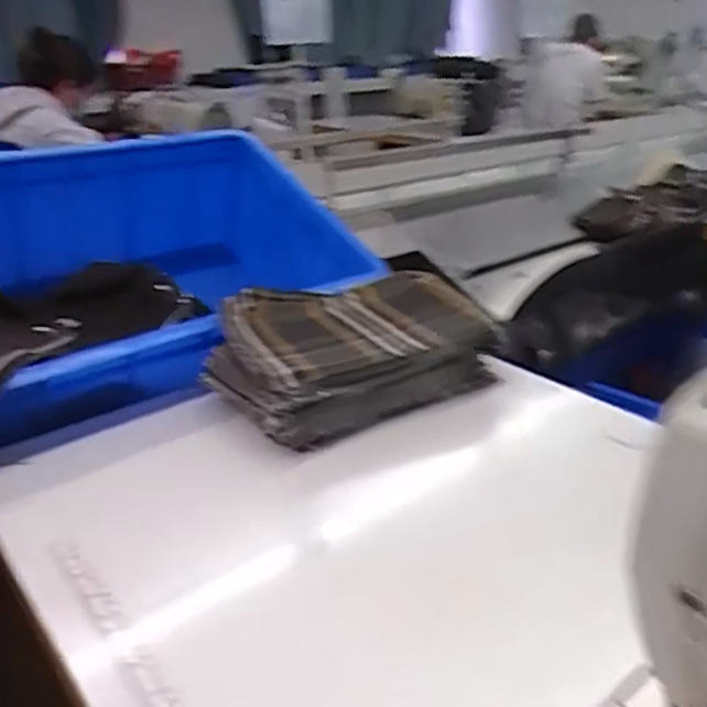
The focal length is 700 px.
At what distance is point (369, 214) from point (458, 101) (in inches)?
66.10

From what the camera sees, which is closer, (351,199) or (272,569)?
(272,569)

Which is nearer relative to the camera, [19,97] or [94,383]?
[94,383]

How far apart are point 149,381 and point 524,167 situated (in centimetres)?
120.9

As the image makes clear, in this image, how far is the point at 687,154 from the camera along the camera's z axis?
83.93 inches

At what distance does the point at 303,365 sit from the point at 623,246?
3.320 feet

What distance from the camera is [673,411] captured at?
10.30 inches

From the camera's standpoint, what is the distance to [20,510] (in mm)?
593

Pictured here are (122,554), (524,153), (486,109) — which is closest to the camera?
(122,554)

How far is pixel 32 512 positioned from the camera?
60.0cm

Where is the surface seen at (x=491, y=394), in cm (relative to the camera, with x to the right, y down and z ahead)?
(14.4, 4.3, 72.8)

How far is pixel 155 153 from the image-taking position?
917 millimetres

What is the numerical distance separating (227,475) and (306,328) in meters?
0.191

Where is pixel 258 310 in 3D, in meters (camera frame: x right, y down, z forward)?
(-0.102, -0.046, 0.746)

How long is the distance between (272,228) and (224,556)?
0.545 m

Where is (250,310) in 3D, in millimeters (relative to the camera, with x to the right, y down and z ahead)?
(-108, -46, 734)

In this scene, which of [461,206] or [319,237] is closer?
[319,237]

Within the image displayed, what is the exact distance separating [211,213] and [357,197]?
0.413 m

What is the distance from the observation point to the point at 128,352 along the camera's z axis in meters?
0.679

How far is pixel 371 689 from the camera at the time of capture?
613 millimetres

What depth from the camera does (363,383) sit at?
66.1 cm

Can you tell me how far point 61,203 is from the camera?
2.936 ft

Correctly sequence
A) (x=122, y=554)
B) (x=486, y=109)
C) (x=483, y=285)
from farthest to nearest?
(x=486, y=109) → (x=483, y=285) → (x=122, y=554)
